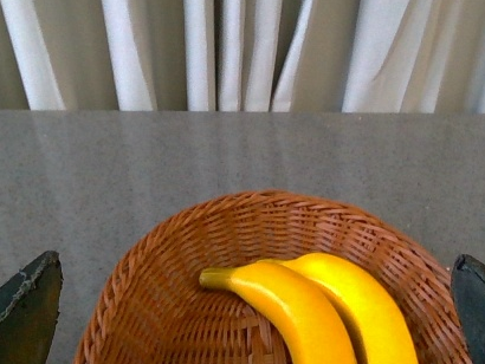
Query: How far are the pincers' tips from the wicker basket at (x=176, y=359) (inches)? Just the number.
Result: 10.0
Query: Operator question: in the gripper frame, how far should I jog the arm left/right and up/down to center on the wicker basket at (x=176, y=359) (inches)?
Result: 1.4 left and 8.3 down
